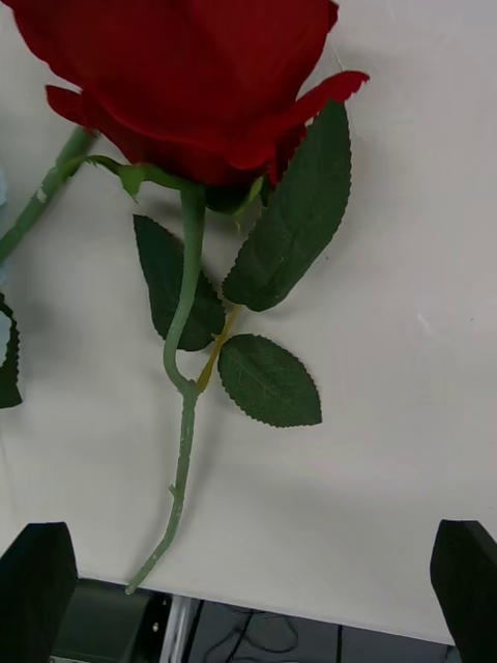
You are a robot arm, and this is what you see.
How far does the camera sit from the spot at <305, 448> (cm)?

It's roughly 19.1 cm from the lens.

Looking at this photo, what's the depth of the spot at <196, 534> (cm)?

Looks like 22.2 cm.

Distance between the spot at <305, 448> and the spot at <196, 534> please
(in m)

The distance is about 0.085 m.

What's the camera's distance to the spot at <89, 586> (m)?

I'd say 0.491 m.

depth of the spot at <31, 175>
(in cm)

It's roughly 15.9 cm from the lens.

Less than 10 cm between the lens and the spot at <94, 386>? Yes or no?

No.

